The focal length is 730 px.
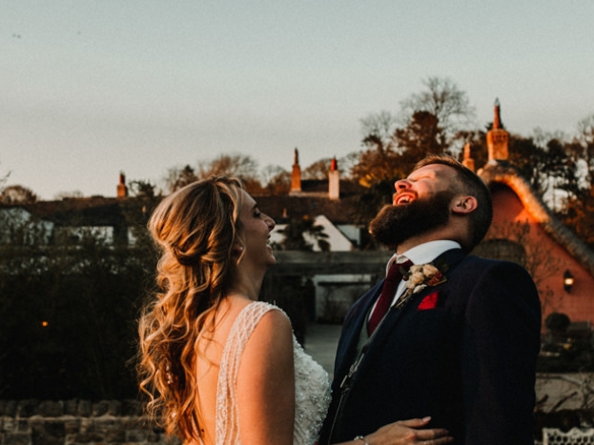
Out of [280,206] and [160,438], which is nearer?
[160,438]

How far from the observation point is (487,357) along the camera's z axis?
1972 millimetres

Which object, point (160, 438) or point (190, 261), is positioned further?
point (160, 438)

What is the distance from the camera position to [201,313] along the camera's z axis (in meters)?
2.28

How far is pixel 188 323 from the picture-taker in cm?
229

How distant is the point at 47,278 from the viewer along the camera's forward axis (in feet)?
30.0

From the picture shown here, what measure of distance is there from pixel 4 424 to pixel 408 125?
24.7 m

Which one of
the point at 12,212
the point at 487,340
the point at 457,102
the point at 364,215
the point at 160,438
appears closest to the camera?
the point at 487,340

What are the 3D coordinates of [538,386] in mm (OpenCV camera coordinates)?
(3733, 2548, 11621)

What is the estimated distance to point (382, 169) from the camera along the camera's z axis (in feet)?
99.4

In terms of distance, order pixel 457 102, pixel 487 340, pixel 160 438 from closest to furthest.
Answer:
pixel 487 340
pixel 160 438
pixel 457 102

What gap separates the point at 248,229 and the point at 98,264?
7.34m

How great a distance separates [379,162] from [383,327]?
29.0m

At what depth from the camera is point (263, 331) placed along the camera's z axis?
2.08 m

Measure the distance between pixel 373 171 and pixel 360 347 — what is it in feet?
93.6

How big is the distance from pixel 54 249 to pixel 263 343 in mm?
7868

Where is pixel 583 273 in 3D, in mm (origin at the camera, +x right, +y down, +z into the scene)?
(8002, 1443, 21040)

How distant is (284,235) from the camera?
102 ft

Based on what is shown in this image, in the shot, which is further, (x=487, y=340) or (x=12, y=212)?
(x=12, y=212)

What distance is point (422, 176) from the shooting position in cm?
246

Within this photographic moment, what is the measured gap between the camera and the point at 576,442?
26.3 ft

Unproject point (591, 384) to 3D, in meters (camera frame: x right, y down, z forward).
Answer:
(5.29, 2.92, 13.54)

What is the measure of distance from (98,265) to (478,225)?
751cm
